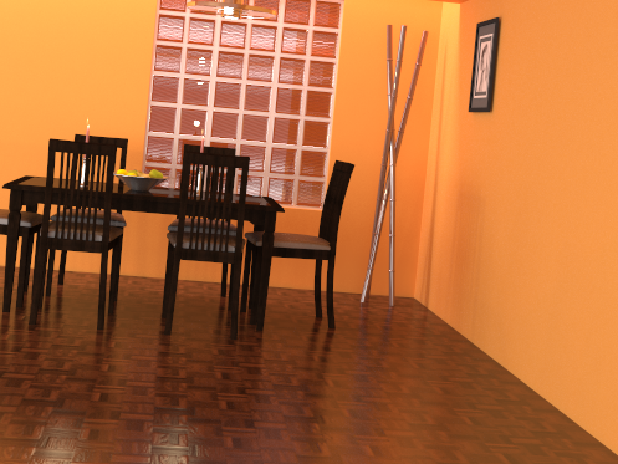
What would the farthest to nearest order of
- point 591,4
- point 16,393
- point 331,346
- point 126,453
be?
point 331,346
point 591,4
point 16,393
point 126,453

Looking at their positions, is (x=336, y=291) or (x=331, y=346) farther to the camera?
(x=336, y=291)

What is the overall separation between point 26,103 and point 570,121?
10.9 ft

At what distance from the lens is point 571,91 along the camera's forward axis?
4226 mm

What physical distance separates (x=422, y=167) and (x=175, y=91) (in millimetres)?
1520

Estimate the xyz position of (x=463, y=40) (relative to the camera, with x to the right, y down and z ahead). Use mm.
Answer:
(836, -1038, 5922)

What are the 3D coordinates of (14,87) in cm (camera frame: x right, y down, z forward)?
(-168, -82, 622)

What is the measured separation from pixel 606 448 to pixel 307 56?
134 inches

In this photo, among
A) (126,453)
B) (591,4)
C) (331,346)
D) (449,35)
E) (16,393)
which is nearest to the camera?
(126,453)

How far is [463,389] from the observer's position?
431 cm

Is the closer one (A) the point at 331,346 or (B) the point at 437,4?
(A) the point at 331,346

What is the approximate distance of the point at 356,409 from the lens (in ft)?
12.6

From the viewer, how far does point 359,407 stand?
3.88 meters

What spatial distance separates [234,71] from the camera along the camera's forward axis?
20.9 feet

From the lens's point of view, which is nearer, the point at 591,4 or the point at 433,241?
the point at 591,4

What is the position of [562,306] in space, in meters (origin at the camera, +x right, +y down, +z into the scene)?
(0.95, 0.28, 4.16)

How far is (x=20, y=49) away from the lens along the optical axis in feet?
20.4

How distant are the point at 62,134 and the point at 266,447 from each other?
11.3 feet

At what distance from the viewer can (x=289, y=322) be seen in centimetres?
539

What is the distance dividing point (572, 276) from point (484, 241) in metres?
1.18

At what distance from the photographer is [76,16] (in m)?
6.22

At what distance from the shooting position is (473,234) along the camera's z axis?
5.45 metres

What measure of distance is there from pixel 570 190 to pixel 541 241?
1.14 ft
